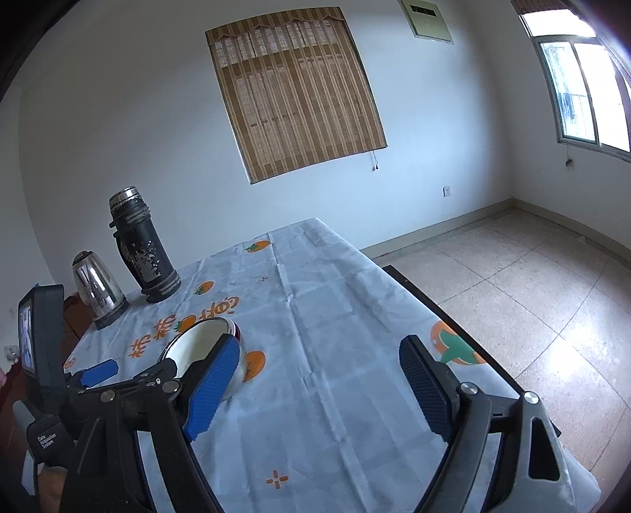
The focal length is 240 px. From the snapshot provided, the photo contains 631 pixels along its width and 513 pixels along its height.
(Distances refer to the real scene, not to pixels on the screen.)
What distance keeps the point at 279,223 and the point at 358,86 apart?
1.37 m

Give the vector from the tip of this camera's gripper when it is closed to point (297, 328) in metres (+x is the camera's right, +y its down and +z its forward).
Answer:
(-0.031, 0.047, 0.218)

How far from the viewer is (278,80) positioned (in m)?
1.45

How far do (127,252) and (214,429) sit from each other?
566mm

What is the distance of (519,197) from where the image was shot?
2210 mm

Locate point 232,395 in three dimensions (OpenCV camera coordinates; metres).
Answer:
(-0.106, 0.153, 0.258)

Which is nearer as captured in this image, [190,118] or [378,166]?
[190,118]

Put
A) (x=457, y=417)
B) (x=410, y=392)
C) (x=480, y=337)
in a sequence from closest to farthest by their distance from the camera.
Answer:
(x=457, y=417), (x=410, y=392), (x=480, y=337)

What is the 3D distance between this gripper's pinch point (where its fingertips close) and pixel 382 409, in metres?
0.14

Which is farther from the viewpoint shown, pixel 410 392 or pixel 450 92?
pixel 450 92

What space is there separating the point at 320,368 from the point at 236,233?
5.795 ft

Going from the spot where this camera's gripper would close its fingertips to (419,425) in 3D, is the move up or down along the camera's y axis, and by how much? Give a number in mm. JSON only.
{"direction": "down", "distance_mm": 103}

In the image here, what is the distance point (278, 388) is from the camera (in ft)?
0.84

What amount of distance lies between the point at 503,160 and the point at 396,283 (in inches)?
122.11

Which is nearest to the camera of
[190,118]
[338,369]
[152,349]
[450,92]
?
[338,369]

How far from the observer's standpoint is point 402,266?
6.453 ft

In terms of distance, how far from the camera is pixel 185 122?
55.14 inches

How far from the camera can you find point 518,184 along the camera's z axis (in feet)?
7.02

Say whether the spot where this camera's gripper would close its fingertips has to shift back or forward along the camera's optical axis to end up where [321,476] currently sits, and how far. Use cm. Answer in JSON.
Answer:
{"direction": "forward", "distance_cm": 2.5}

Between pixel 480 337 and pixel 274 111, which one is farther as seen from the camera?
pixel 274 111

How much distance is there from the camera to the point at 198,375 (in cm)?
8.6

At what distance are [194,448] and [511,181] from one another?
361.5 centimetres

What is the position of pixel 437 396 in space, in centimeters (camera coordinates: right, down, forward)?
(4.5, 4.6, 7.4)

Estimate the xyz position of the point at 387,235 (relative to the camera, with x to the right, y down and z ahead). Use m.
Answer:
(0.639, -0.331, 2.159)

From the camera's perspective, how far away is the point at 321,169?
5.959ft

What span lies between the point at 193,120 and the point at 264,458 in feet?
6.67

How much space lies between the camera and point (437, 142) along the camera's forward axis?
1.90 metres
